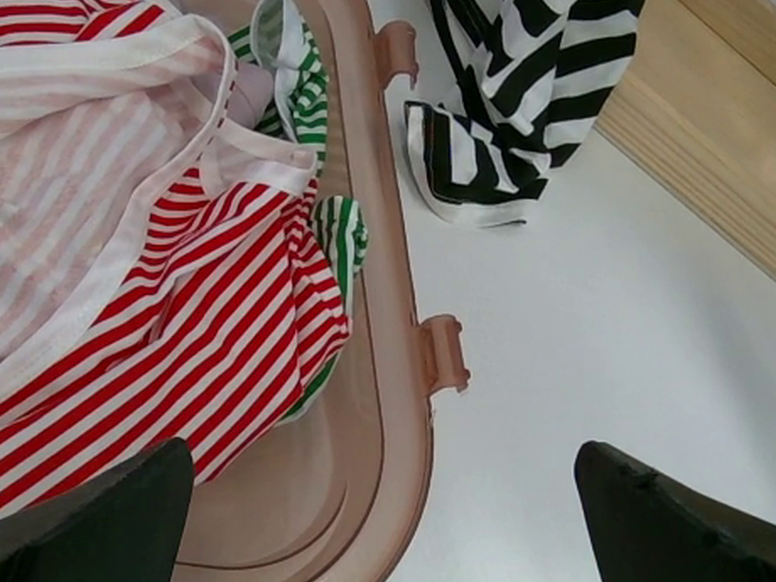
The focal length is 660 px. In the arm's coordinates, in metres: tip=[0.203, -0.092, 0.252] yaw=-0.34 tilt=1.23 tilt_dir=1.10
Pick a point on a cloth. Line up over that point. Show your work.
Cloth: at (535, 31)
Going straight down, the gripper lands at: (251, 533)
Gap right in the image ≈ 0.138 m
Gap up in the image ≈ 0.306 m
Image right, in the arm's axes = (cos(yaw), sin(yaw)) = (cos(-0.34), sin(-0.34)) = (0.943, -0.333)
Image up, in the arm's axes = (-sin(yaw), cos(yaw)) = (0.333, 0.943)
Move = gap right · image right + gap up · image up = 0.138 · (0.943, -0.333) + 0.306 · (0.333, 0.943) = (0.232, 0.243) m
Goal = tip + move = (0.203, -0.092) + (0.232, 0.243) = (0.435, 0.151) m
Distance to move = √(0.232² + 0.243²) = 0.336 m
Already lined up (within 0.02 m)? 0.336 ≥ 0.02, so no
